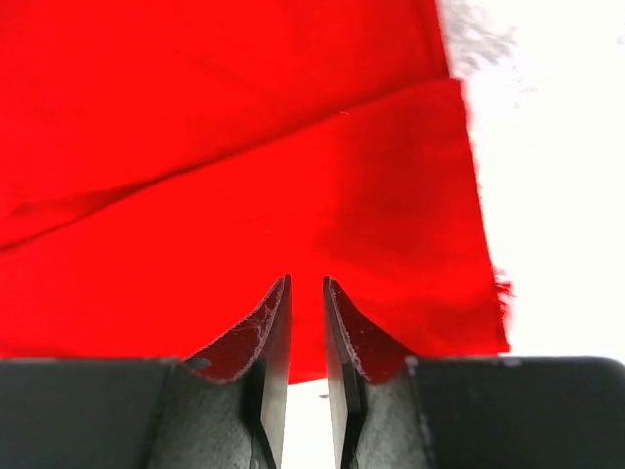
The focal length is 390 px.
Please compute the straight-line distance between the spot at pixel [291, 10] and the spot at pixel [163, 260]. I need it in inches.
4.9
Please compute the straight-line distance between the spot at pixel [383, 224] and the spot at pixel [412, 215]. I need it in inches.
0.5
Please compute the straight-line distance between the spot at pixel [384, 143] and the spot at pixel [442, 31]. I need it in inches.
1.6
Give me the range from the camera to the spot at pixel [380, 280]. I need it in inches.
6.6
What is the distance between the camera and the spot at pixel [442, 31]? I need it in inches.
5.1
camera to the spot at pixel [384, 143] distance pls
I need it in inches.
5.7
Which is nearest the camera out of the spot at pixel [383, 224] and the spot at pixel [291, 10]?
spot at pixel [291, 10]
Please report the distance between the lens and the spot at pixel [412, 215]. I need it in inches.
6.1
